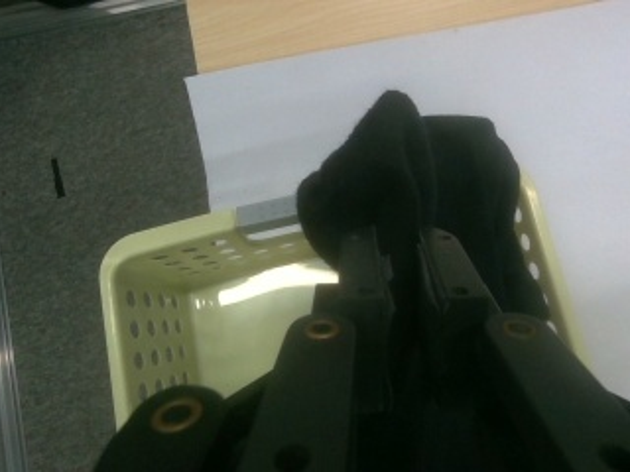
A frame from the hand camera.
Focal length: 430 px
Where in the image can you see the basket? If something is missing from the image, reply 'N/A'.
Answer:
[148, 295]
